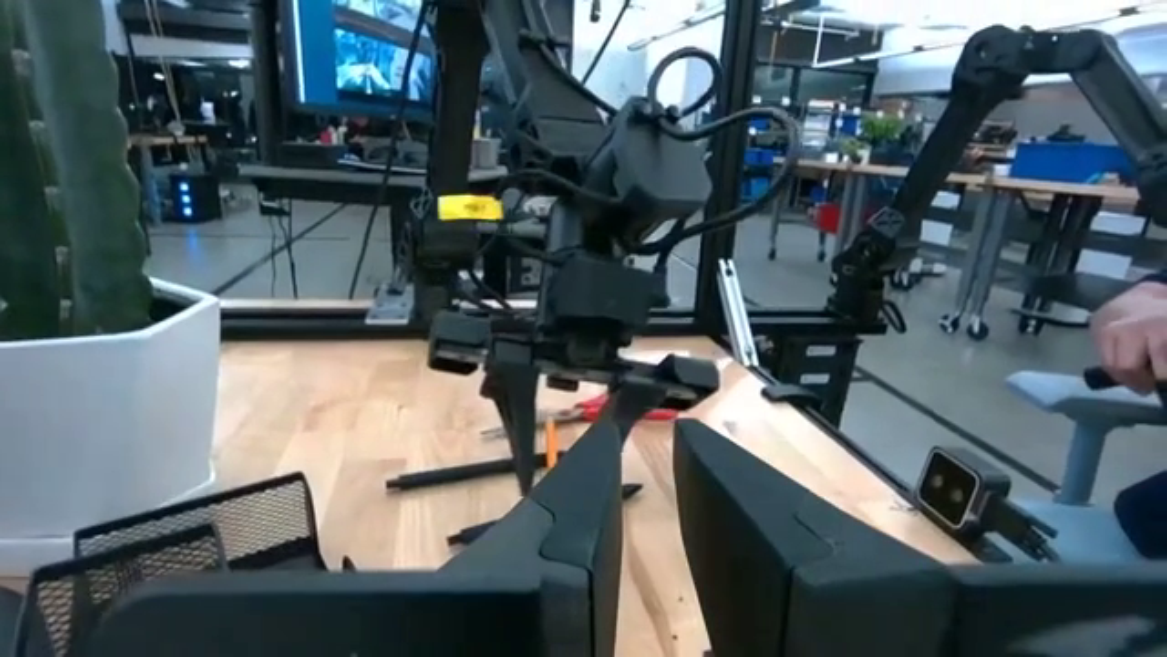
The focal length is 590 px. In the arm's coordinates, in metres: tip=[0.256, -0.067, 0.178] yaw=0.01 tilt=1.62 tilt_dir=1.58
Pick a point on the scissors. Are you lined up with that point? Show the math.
Scissors: at (573, 417)
Going straight down, the gripper lands: below the image
Offset right in the image ≈ -0.014 m
Offset up in the image ≈ 0.395 m
Image right, in the arm's axes = (cos(yaw), sin(yaw)) = (cos(0.01), sin(0.01)) = (1.000, 0.010)
Image up, in the arm's axes = (-sin(yaw), cos(yaw)) = (-0.010, 1.000)
Move = offset right × image right + offset up × image up = -0.014 × (1.000, 0.010) + 0.395 × (-0.010, 1.000) = (-0.018, 0.395) m
Goal = tip + move = (0.256, -0.067) + (-0.018, 0.395) = (0.238, 0.328) m
Distance to move = √((-0.018)² + 0.395²) = 0.395 m
Lined up (within 0.02 m)? 0.395 ≥ 0.02, so no
